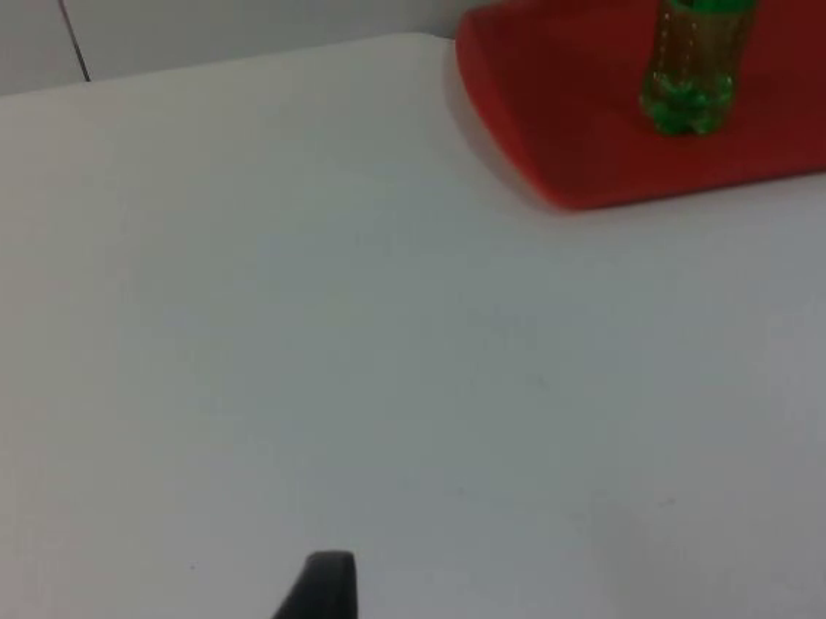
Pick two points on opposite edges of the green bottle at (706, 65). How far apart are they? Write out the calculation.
Real span ≈ 5.9 cm
Edges: (653, 55), (737, 72)
Span in the image = √((737 − 653)² + (72 − 55)²) = 86 px
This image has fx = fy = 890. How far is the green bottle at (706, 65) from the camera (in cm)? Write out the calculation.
Depth = focal length × real span / span in the image = 890 × 5.9 / 86 = 61.1 cm
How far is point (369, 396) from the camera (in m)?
0.509
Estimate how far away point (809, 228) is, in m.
0.585
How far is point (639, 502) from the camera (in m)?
0.459
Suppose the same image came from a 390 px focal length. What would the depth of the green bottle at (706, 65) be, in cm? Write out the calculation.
Depth = focal length × real span / span in the image = 390 × 5.9 / 86 = 26.8 cm
